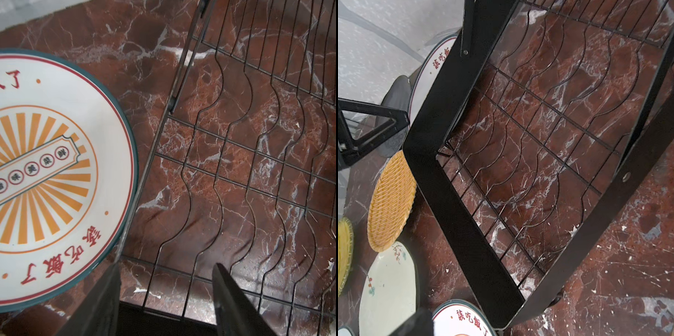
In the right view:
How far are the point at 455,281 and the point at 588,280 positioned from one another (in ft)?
0.680

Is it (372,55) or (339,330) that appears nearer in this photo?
(339,330)

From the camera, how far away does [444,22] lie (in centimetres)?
55.4

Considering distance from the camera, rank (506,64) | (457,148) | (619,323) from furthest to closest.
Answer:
(457,148), (506,64), (619,323)

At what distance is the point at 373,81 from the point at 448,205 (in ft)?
1.770

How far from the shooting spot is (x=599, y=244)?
219 millimetres

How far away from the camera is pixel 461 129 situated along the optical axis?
0.433 m

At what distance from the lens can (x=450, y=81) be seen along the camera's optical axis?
37.0 cm

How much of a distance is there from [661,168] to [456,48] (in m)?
0.290

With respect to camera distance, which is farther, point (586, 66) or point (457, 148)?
point (457, 148)

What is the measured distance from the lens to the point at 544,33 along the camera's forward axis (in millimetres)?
339

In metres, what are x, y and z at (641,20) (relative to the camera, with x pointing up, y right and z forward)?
(0.142, 0.139, 0.238)

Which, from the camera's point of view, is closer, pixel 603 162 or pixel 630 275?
pixel 630 275

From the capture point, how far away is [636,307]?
18.4cm

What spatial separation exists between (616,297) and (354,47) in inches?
27.41

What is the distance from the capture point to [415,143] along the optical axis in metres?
0.394

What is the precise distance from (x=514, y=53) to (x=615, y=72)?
175mm

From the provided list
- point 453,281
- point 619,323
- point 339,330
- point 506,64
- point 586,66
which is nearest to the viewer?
point 619,323

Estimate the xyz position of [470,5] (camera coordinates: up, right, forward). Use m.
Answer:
(0.184, -0.038, 0.322)

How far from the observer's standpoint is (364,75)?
70.9cm

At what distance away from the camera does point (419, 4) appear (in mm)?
526

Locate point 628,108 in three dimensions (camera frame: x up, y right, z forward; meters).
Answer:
(0.055, 0.121, 0.227)

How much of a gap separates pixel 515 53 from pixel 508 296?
0.306 m
